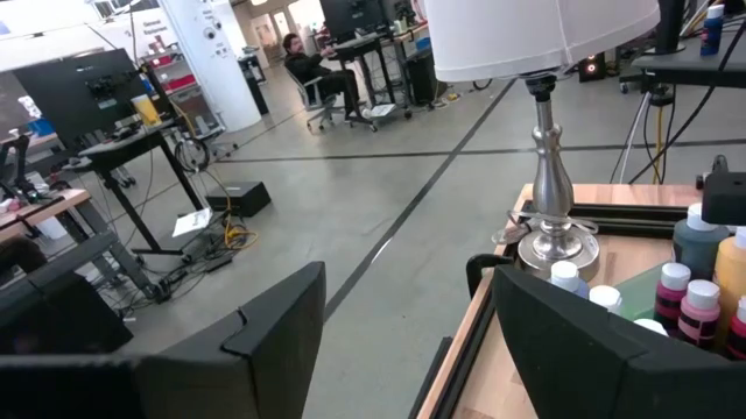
[INFO] the lamp at <501, 38> left-right offset relative to the gripper (millimeters; count right as positive): 119
[INFO] the lamp at <501, 38> along-axis offset from fingertips (millimeters): 334
